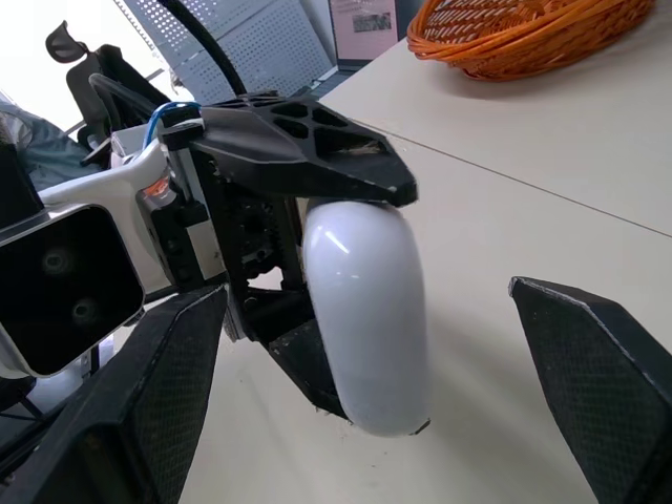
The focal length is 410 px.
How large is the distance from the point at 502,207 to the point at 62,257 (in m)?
0.28

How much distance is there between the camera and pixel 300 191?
8.1cm

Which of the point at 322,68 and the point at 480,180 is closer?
the point at 480,180

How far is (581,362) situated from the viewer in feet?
0.24

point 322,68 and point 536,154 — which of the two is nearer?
point 536,154

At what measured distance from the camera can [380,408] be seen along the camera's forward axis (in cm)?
7.8

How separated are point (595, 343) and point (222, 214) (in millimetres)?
108

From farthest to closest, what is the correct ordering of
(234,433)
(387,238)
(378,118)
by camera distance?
(378,118) → (234,433) → (387,238)

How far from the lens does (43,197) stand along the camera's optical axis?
13.9 cm

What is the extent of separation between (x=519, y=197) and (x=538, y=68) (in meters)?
0.17

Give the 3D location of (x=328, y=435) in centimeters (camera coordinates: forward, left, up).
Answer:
(24.7, 0.6, -11.0)

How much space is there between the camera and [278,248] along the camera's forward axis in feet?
0.50

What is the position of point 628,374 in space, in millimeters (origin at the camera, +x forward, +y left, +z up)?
(62, -45, -18)

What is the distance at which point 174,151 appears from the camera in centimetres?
12.5

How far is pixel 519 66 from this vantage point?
39.7 centimetres

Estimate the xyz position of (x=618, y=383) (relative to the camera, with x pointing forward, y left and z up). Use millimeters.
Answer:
(64, -45, -21)

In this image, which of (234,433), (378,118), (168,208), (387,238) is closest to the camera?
(387,238)

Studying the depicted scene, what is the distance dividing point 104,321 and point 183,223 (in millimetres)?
40

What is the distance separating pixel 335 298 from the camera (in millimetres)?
70

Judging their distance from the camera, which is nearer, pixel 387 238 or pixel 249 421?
pixel 387 238

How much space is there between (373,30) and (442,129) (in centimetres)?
62.2

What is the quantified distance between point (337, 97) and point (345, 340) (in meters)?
0.59

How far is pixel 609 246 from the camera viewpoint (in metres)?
0.25
